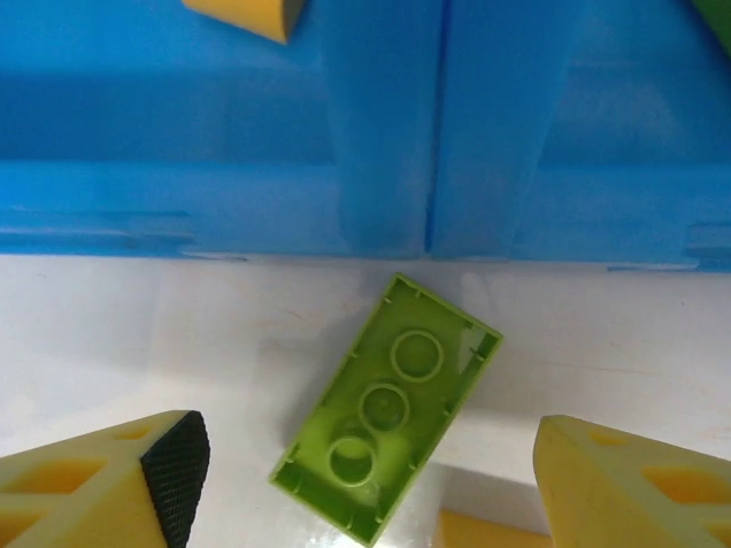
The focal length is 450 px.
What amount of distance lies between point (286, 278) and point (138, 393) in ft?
0.19

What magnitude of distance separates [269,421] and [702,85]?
5.84 inches

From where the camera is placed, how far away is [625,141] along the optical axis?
11.9 cm

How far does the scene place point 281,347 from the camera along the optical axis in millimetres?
131

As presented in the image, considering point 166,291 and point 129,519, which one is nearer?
point 129,519

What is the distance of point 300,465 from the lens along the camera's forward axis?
0.12m

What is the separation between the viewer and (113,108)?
0.13m

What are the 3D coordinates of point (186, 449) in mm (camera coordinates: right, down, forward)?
(-34, 33, 85)

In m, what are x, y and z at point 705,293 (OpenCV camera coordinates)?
(0.091, 0.005, 0.120)

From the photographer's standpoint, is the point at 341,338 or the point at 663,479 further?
the point at 341,338

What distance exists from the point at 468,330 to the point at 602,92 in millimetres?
73

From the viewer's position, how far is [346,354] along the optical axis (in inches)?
4.63

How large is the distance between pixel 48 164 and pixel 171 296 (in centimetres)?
6.1

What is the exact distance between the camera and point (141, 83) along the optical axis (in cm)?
13.3

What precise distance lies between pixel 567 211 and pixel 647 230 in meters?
0.01

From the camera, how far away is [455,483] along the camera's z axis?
0.12m

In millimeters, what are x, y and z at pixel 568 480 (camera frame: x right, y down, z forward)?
(36, 37, 80)

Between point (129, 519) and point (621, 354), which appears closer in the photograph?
point (129, 519)

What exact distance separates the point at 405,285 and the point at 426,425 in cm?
3.7

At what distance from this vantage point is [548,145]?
121 mm

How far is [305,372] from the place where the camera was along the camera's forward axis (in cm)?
13.0
